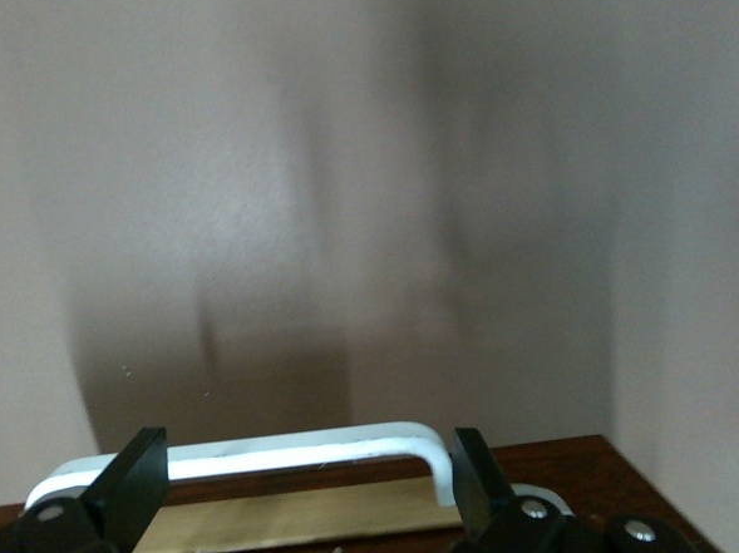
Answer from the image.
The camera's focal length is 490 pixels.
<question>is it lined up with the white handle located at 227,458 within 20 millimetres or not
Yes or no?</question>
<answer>no</answer>
